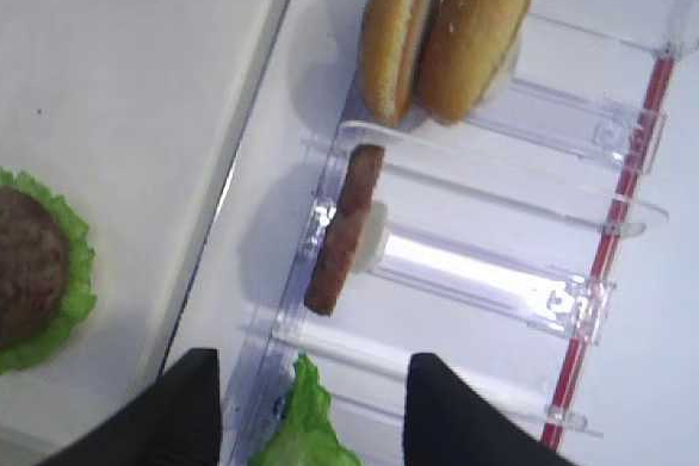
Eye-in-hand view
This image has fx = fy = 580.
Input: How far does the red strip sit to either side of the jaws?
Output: Right by 0.210 m
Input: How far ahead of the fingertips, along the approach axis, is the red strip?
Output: Approximately 0.265 m
